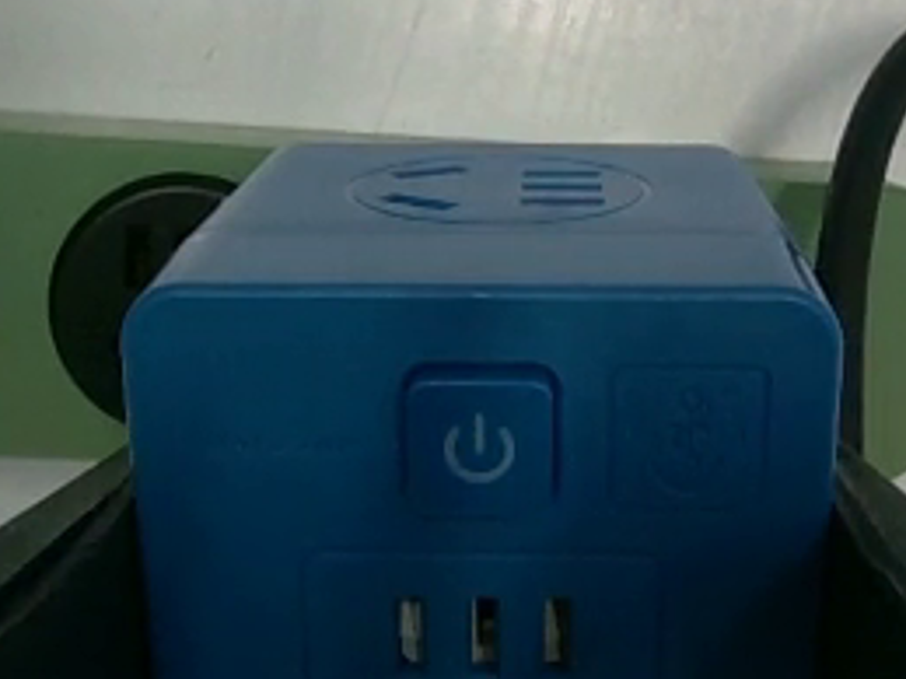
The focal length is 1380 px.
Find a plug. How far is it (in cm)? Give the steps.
Pixel: (480, 411)
Endpoints: (142, 512), (824, 521)
Apparent size = √((824 − 142)² + (521 − 512)²) = 682 px
Real size ≈ 5.7 cm
Depth = focal length × real size / apparent size = 1380 × 5.7 / 682 = 11.5 cm
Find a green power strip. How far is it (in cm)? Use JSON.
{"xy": [19, 180], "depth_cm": 18.4}
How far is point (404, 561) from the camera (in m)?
0.114
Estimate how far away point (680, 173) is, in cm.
15.0
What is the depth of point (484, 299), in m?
0.109
